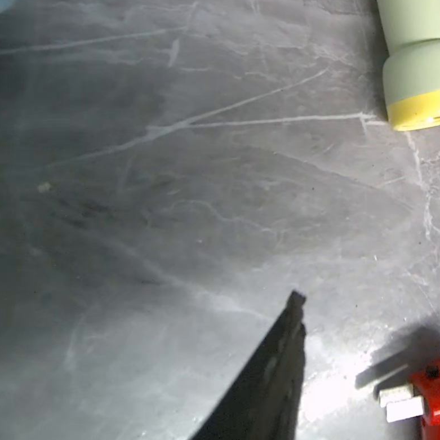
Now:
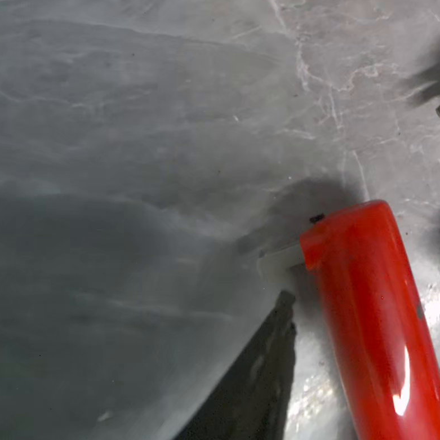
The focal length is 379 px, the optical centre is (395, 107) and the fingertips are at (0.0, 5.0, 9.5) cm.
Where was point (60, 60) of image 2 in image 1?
[260, 186]
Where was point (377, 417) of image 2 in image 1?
out of view
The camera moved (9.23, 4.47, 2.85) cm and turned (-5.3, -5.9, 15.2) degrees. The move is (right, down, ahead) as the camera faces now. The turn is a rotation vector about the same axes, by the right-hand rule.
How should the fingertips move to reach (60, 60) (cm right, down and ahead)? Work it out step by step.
Same point in image 1: (260, 186)
Lens distortion: small
With the camera's turn undone = (260, 186) rotated by (5.3, 5.9, -15.2) degrees = (324, 175)
Parallax in x = 324 - 60 = 264 px
Pixels from centre = 324 - 395 = -71 px
Depth = (focal length * move right - pixels from centre * move ahead) / parallax = (379 * 9.23 - (-71) * 2.85) / 264 = (3498.17 - (-202.35)) / 264 = 3700.52 / 264 = 14.0 cm
Right of the camera = (x - centre x) * depth / focal length = (60 - 395) * 14.0 / 379 = -12.4 cm
Down from the camera = (y - centre y) * depth / focal length = (60 - 107) * 14.0 / 379 = -1.7 cm
From the fingertips = (right, down, depth) - fingertips = (-12.4, -1.7, 14.0) - (0.0, 5.0, 9.5) = (-12.4, -6.7, 4.5) cm
Would closing now pinch that exact spot? no
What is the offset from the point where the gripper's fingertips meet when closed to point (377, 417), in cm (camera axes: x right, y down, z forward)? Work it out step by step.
Same point in image 1: out of view, so can't triangulate
Depth by eye ~ 12.6 cm
Right of the camera ~ -0.6 cm
Down from the camera ~ 9.7 cm
From the fingertips = (right, down, depth) - fingertips = (-0.6, 9.7, 12.6) - (0.0, 5.0, 9.5) = (-0.6, 4.7, 3.1) cm
Would closing now pinch that exact spot? no
